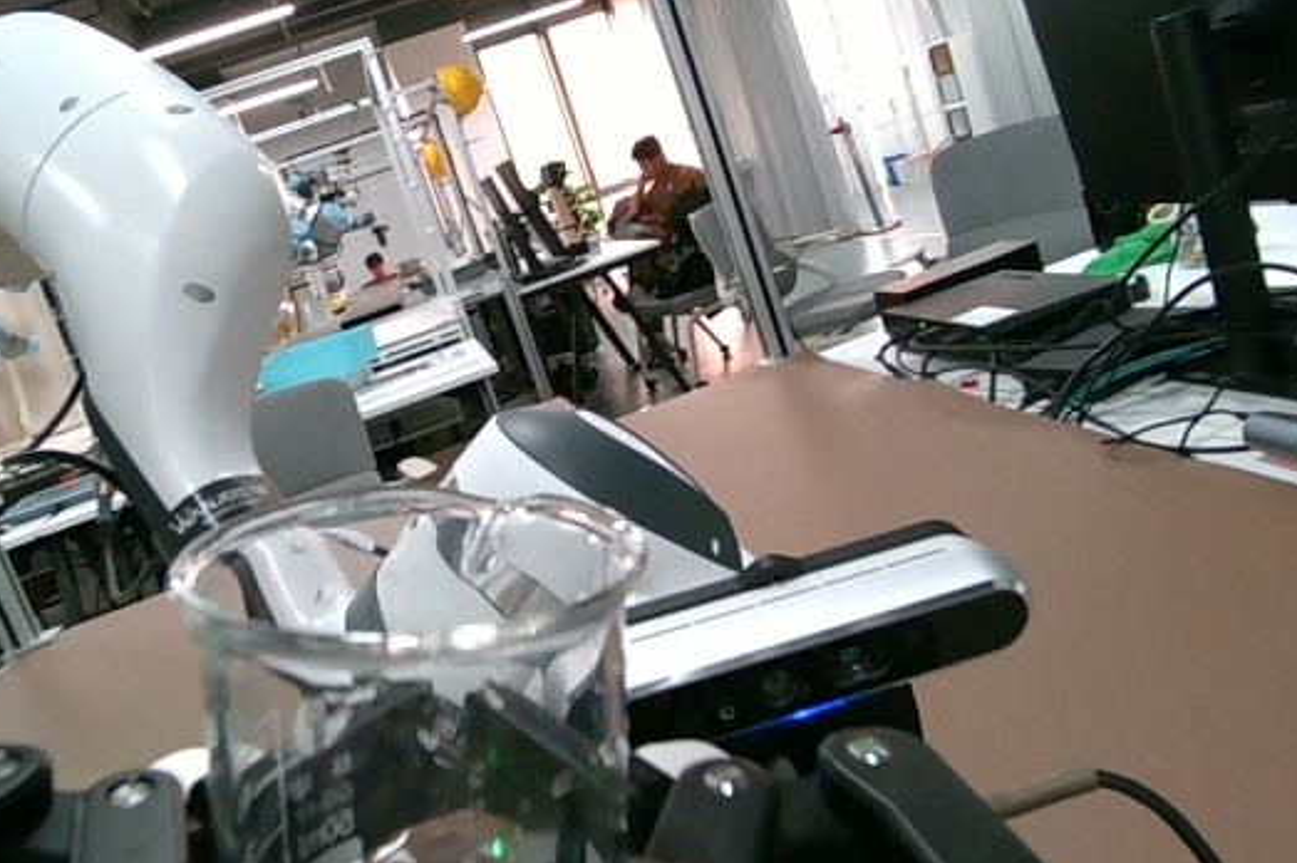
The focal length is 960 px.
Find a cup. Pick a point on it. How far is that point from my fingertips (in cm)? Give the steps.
Where the fingertips would meet: pixel (458, 685), depth ≈ 16.4 cm
Cup: pixel (412, 660), depth ≈ 9.3 cm
Ahead = object depth - fingertip depth = 9.3 - 16.4 = -7.1 cm
Right of the fingertips ≈ 0.0 cm
Down from the fingertips ≈ -2.8 cm
Total distance = √(ahead² + right² + down²) = √((-7.1)² + 0.0² + (-2.8)²) = 7.6 cm
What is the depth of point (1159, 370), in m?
0.904
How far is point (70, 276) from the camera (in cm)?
42.5
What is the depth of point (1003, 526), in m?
0.730
